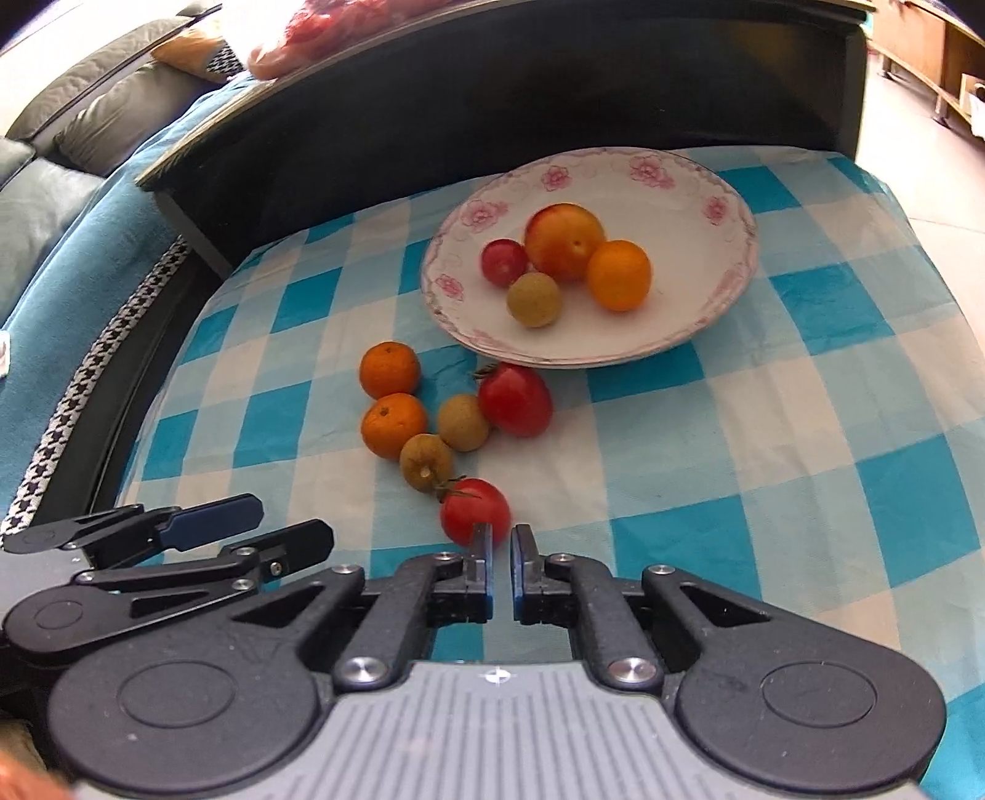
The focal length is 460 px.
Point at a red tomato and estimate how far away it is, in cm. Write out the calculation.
Pixel: (473, 501)
Edge pixels: (440, 512), (510, 512)
Apparent span = 510 − 440 = 70 px
Physical span ≈ 2.8 cm
Depth = focal length × physical span / apparent span = 460 × 2.8 / 70 = 18.4 cm
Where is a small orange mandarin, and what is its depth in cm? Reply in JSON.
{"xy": [620, 273], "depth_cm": 20.0}
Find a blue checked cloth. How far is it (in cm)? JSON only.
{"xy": [798, 456], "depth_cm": 16.2}
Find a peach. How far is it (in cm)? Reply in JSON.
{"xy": [562, 234], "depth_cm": 21.4}
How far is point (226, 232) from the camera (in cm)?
39.3
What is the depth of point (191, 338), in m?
0.357
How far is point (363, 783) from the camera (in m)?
0.036
